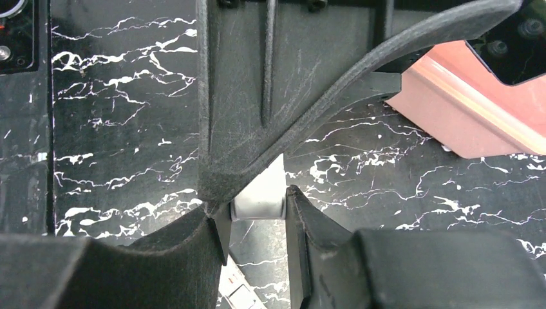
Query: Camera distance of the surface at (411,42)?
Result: Close to 0.09 metres.
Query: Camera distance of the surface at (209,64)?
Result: Close to 0.09 metres.
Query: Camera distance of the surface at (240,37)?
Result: Close to 0.10 metres.
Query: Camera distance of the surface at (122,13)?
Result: Close to 0.38 metres.
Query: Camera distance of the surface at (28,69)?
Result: Close to 0.36 metres.
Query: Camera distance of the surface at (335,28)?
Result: Close to 0.10 metres.
